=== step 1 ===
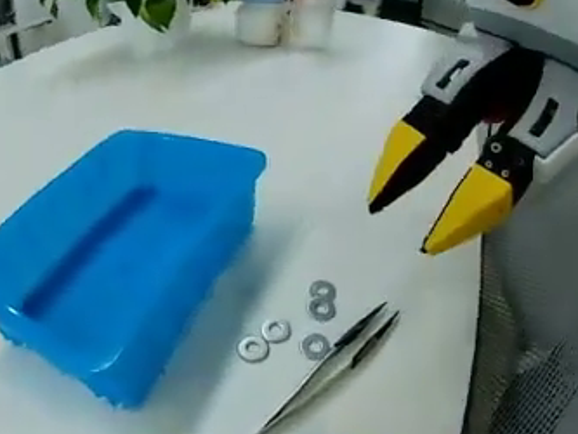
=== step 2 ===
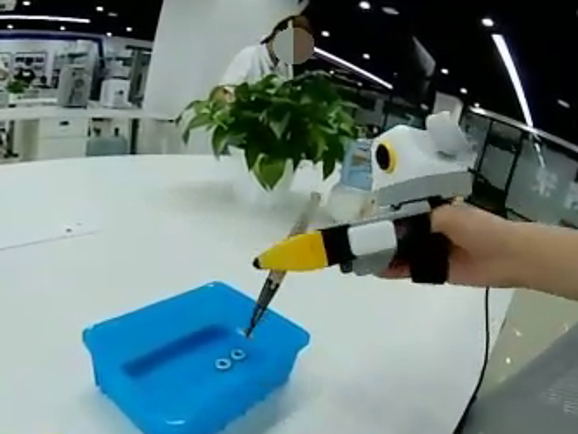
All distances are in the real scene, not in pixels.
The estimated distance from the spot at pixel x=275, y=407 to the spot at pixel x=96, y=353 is 16.0 cm.
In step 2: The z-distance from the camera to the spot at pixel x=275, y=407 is 28.9 cm.
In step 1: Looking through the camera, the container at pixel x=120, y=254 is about 21.9 cm away.
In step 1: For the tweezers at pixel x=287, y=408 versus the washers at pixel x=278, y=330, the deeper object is the washers.
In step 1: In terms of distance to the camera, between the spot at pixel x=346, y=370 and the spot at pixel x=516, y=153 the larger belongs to the spot at pixel x=346, y=370.
